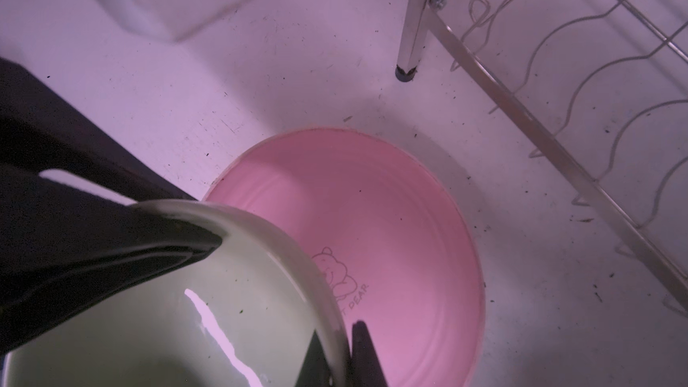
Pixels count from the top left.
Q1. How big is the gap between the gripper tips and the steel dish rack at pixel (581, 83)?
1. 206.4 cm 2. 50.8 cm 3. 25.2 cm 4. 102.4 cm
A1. 3

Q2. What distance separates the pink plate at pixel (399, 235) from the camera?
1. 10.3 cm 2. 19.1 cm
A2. 2

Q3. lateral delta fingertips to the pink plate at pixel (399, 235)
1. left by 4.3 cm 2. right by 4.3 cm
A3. 2

